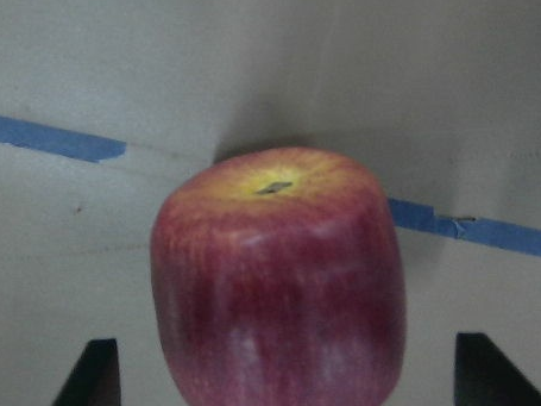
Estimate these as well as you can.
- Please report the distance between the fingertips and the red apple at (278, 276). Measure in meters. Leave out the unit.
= 0.043
